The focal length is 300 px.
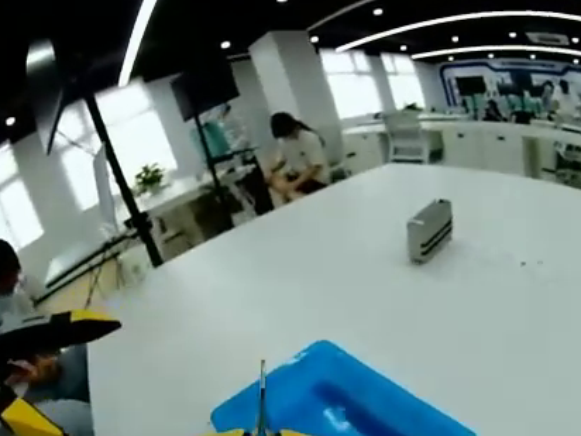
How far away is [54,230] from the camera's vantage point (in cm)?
307.5

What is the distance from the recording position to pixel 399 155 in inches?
115.05

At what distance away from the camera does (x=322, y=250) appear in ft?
1.79

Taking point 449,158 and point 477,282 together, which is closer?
point 477,282

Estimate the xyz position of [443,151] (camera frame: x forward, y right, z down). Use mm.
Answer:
(2506, 1428, -692)

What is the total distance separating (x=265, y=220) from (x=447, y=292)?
55.2 centimetres

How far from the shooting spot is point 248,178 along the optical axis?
2.60 m

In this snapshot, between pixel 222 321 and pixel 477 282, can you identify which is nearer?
pixel 477 282

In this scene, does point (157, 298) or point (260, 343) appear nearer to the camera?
point (260, 343)

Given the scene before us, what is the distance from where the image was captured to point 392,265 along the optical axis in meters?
0.44

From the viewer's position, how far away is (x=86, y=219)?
10.979 ft

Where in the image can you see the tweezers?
(261, 414)

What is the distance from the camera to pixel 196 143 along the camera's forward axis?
6.362 ft

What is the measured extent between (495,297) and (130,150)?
14.138ft

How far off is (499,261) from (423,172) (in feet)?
2.04

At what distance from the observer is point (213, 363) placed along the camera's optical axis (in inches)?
12.52

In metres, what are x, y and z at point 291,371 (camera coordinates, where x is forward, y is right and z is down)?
(0.227, 0.003, 0.129)

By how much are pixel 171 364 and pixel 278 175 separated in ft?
7.03
